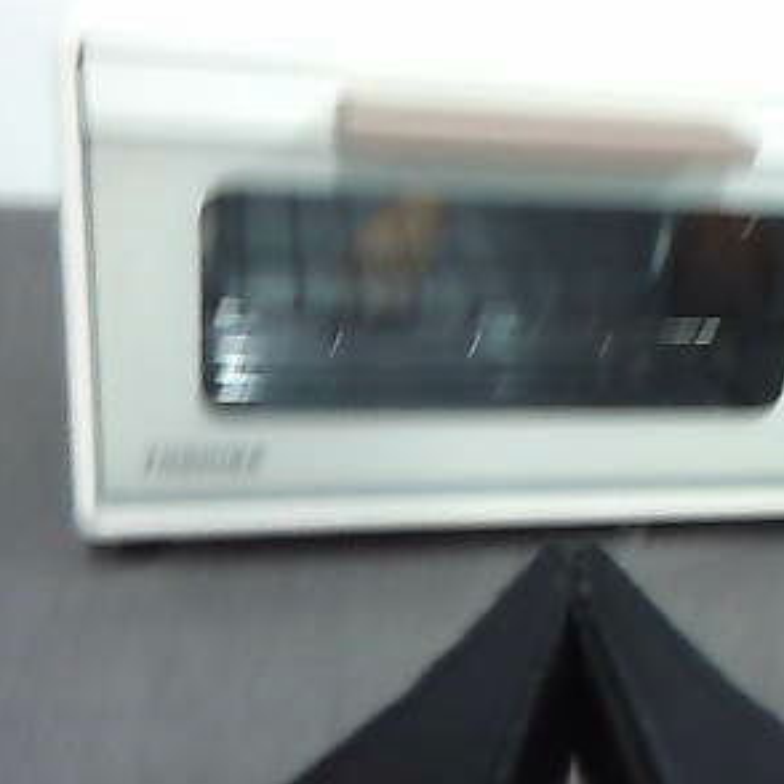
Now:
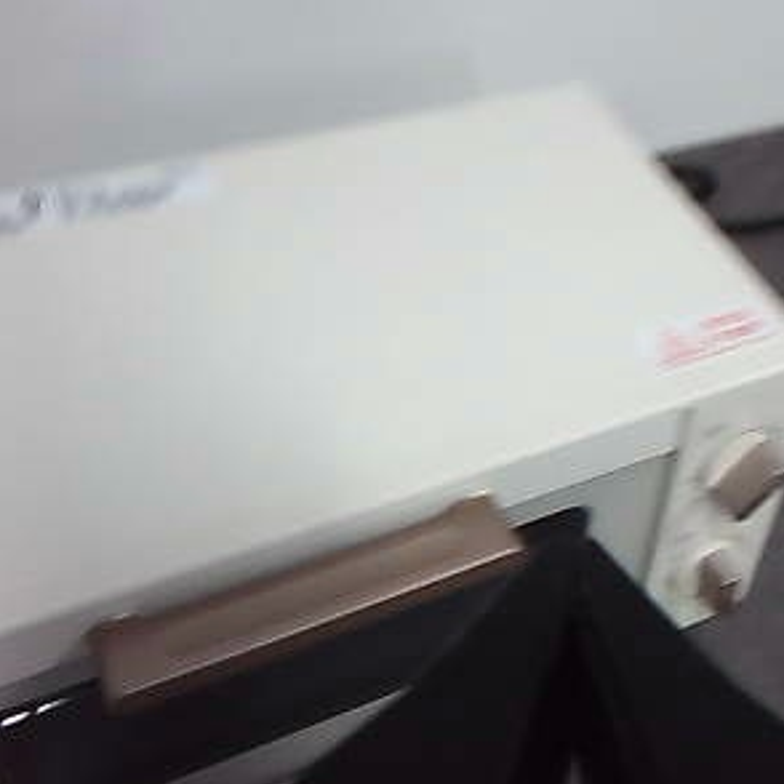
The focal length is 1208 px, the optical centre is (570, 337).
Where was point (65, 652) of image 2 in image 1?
[305, 124]
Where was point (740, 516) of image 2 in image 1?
out of view
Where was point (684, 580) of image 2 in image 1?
out of view
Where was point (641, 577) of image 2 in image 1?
out of view
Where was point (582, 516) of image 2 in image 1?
out of view
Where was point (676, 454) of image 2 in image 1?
out of view
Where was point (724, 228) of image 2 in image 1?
out of view
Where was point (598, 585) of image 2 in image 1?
on the gripper
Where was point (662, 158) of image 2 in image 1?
out of view
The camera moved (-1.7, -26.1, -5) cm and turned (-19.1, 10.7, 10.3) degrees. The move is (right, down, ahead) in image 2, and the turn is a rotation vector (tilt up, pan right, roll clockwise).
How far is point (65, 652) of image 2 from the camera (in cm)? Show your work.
Match in image 1: (305, 124)
Lens distortion: small
Without the rotation = (305, 124) rotated by (19.1, -10.7, -10.3) degrees = (-79, -279)
Parallax in y = -279 - 652 = -931 px
Pixels from centre = -279 - 337 = -616 px
Depth = (focal length · move down - pixels from centre · move ahead) / parallax = (1208 · (-26.1) - (-616) · (-5)) / (-931) = (-31528.8 - 3080) / (-931) = -34608.8 / (-931) = 37.2 cm
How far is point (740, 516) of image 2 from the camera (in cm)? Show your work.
Match in image 1: out of view, so can't triangulate
Depth by eye ≈ 49.1 cm
